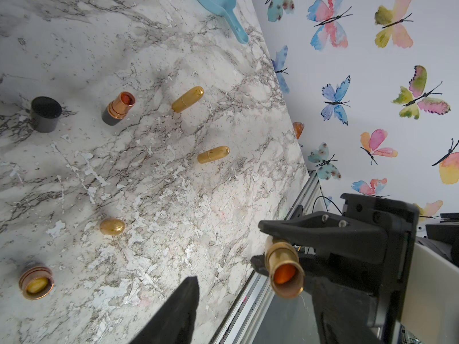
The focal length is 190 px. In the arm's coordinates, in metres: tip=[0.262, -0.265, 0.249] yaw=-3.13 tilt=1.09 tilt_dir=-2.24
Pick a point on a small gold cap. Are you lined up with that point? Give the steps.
Small gold cap: pixel (112, 227)
Going straight down, the gripper lands at: (108, 257)
Gap right in the image ≈ -0.011 m, after correcting for the viewing angle (in raw pixels, the point is right of the landing spot)
Gap up in the image ≈ 0.031 m
Image right, in the arm's axes = (cos(yaw), sin(yaw)) = (cos(-3.13), sin(-3.13)) = (-1.000, -0.012)
Image up, in the arm's axes = (-sin(yaw), cos(yaw)) = (0.012, -1.000)
Move = gap right * image right + gap up * image up = -0.011 * (-1.000, -0.012) + 0.031 * (0.012, -1.000) = (0.011, -0.031) m
Target = tip + move = (0.262, -0.265) + (0.011, -0.031) = (0.273, -0.296) m
Distance to move = sqrt(0.011^2 + (-0.031)^2) = 0.033 m
Lined up (within 0.02 m)? 0.033 >= 0.02, so no
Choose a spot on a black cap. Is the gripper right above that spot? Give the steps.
Black cap: pixel (45, 113)
Going straight down, the gripper lands at: (108, 257)
Gap right in the image ≈ -0.085 m
Gap up in the image ≈ 0.124 m
Image right, in the arm's axes = (cos(yaw), sin(yaw)) = (cos(-3.13), sin(-3.13)) = (-1.000, -0.012)
Image up, in the arm's axes = (-sin(yaw), cos(yaw)) = (0.012, -1.000)
Move = gap right * image right + gap up * image up = -0.085 * (-1.000, -0.012) + 0.124 * (0.012, -1.000) = (0.086, -0.123) m
Target = tip + move = (0.262, -0.265) + (0.086, -0.123) = (0.348, -0.388) m
Distance to move = sqrt(0.086^2 + (-0.123)^2) = 0.150 m
Lined up (within 0.02 m)? 0.150 >= 0.02, so no
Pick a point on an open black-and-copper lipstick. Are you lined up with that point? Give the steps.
Open black-and-copper lipstick: pixel (118, 108)
Going straight down, the gripper lands at: (108, 257)
Gap right in the image ≈ -0.033 m, after correcting for the viewing angle (in raw pixels, the point is right of the landing spot)
Gap up in the image ≈ 0.154 m
Image right, in the arm's axes = (cos(yaw), sin(yaw)) = (cos(-3.13), sin(-3.13)) = (-1.000, -0.012)
Image up, in the arm's axes = (-sin(yaw), cos(yaw)) = (0.012, -1.000)
Move = gap right * image right + gap up * image up = -0.033 * (-1.000, -0.012) + 0.154 * (0.012, -1.000) = (0.035, -0.154) m
Target = tip + move = (0.262, -0.265) + (0.035, -0.154) = (0.297, -0.419) m
Distance to move = sqrt(0.035^2 + (-0.154)^2) = 0.158 m
Lined up (within 0.02 m)? 0.158 >= 0.02, so no
